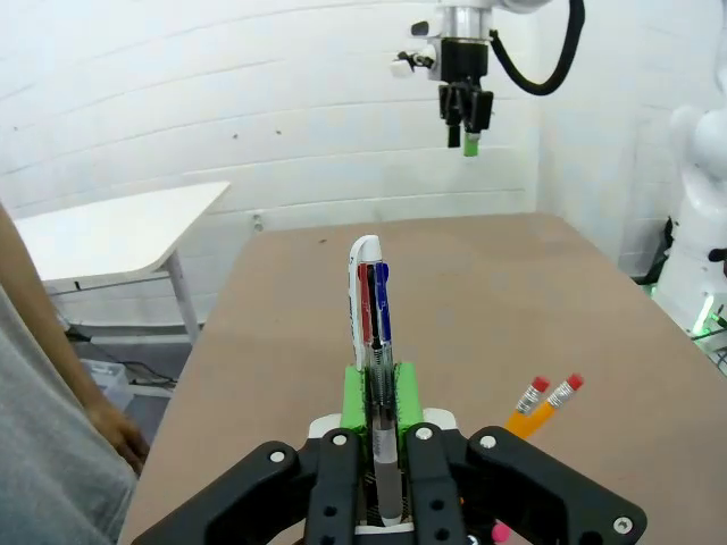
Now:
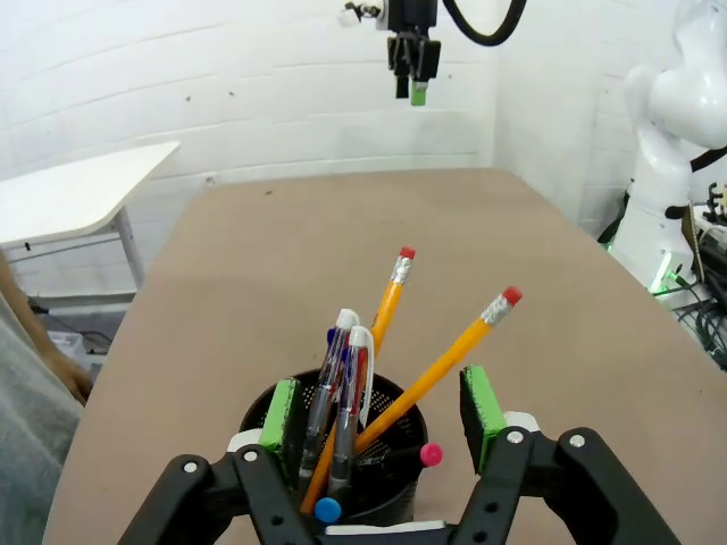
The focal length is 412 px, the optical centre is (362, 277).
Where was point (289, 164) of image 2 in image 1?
[335, 202]
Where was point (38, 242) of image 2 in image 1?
[87, 281]
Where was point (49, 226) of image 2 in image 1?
[99, 266]
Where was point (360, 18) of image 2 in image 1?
[413, 68]
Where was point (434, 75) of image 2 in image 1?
[486, 126]
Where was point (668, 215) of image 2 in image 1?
[711, 257]
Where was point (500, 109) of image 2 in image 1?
[543, 145]
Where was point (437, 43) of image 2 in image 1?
[490, 94]
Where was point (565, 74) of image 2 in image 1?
[605, 107]
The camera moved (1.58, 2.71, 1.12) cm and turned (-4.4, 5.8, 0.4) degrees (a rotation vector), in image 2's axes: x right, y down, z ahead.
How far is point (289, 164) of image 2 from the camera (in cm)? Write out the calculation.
Same point in image 1: (335, 202)
Lens distortion: small
With the camera's turn undone = (335, 202) rotated by (4.4, -5.8, -0.4) degrees = (291, 168)
Disparity in y = 168 − 164 = 4 px, too small to triangulate
Depth by eye ≈ 162.6 cm
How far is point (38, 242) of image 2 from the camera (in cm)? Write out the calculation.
Same point in image 1: (87, 281)
Lens distortion: too large to triangulate
Depth by eye ≈ 59.2 cm
